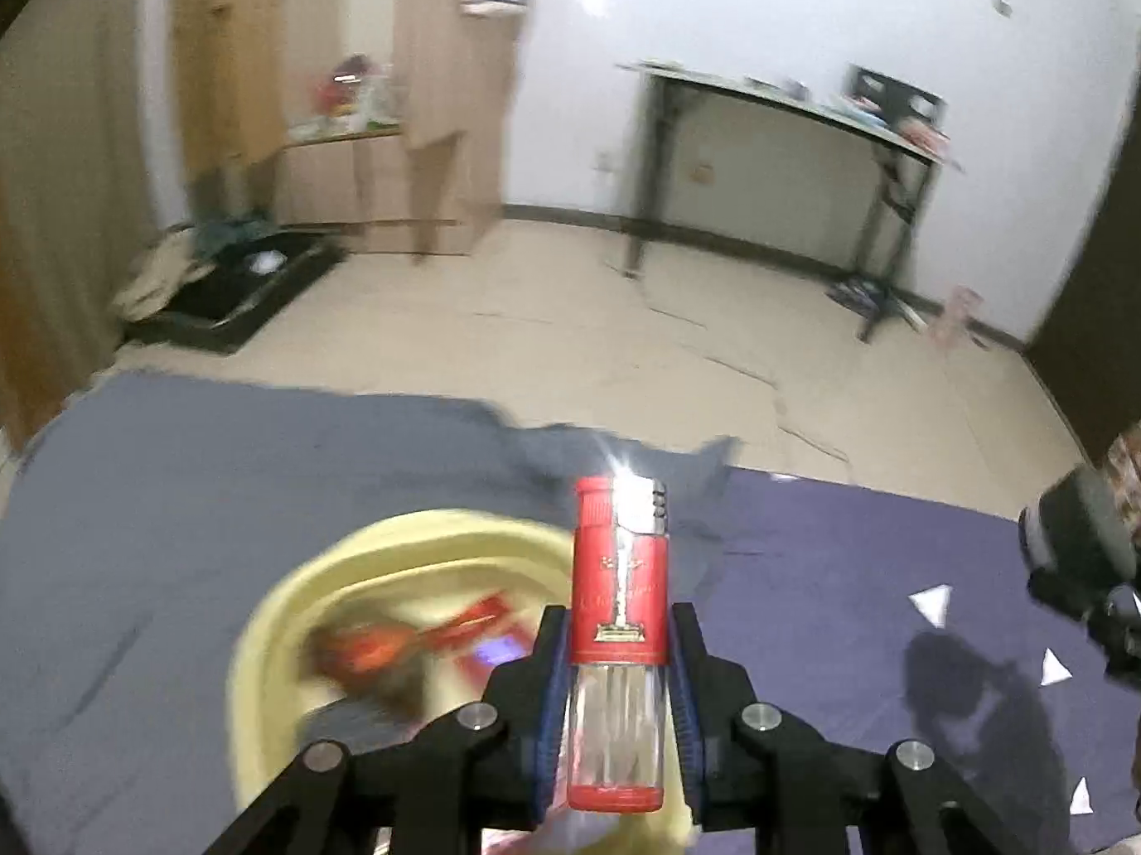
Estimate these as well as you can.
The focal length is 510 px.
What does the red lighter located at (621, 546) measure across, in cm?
2.0 cm
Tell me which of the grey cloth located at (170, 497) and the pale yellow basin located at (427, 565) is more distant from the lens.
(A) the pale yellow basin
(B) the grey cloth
B
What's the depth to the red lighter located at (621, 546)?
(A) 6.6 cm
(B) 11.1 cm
B
